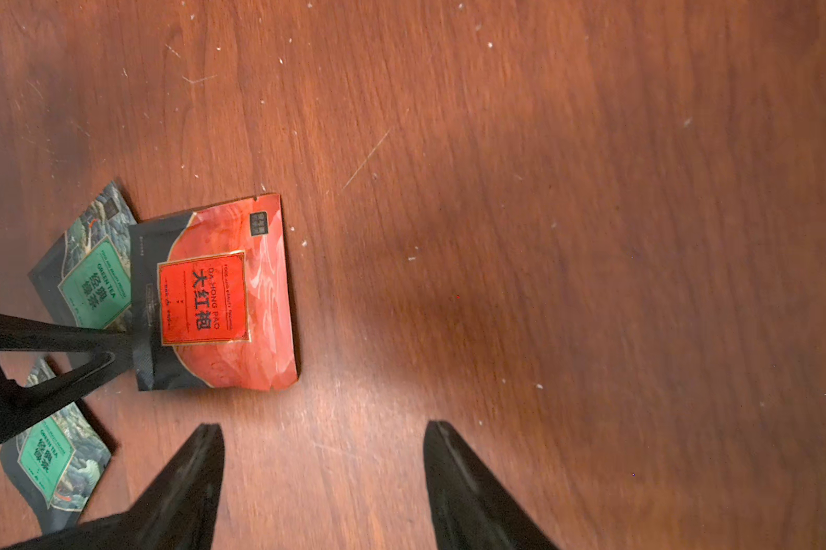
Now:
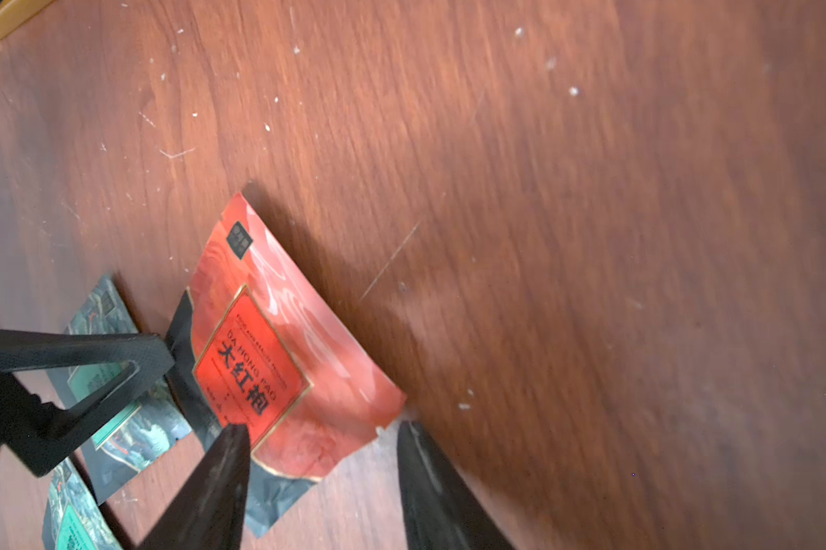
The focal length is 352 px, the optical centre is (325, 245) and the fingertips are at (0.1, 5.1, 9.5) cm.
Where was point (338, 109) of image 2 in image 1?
[337, 49]
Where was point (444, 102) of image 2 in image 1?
[413, 50]
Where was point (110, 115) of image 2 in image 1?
[135, 46]
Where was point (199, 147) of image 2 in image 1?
[219, 75]
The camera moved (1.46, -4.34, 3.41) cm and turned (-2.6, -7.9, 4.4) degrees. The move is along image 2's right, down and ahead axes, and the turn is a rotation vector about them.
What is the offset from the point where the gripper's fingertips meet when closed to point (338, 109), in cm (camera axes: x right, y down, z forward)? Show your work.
Same point in image 1: (337, 49)
Lens distortion: small, but non-square pixels can throw off triangulation
Depth ≈ 10.1 cm
Right of the camera ≈ 0.4 cm
Down from the camera ≈ -3.6 cm
From the fingertips = (right, down, depth) - fingertips = (0.4, -3.6, 10.1) - (0.1, 5.1, 9.5) = (0.3, -8.7, 0.6) cm
Between the fingers? no
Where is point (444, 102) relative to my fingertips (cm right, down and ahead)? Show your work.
Same point in image 1: (413, 50)
Lens distortion: small, but non-square pixels can throw off triangulation
Depth ≈ 8.8 cm
Right of the camera ≈ 3.0 cm
Down from the camera ≈ -3.3 cm
From the fingertips = (right, down, depth) - fingertips = (3.0, -3.3, 8.8) - (0.1, 5.1, 9.5) = (2.9, -8.4, -0.7) cm
Between the fingers? no
